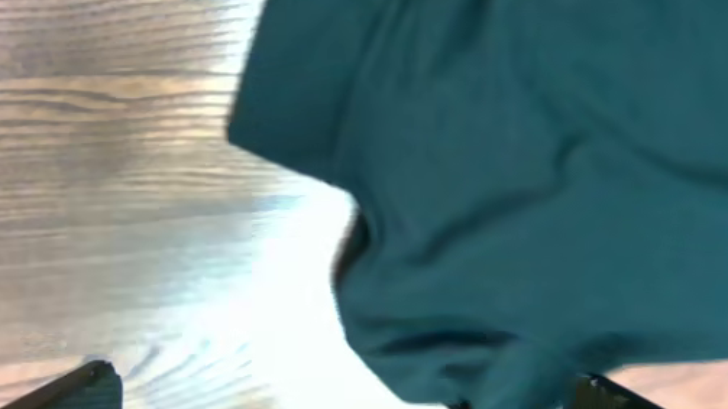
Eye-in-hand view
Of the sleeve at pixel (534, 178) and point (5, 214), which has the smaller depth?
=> Point (5, 214).
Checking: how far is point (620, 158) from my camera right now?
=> Around 0.311 m.
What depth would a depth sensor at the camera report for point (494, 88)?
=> Around 0.275 m.
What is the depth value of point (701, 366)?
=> Around 0.407 m.
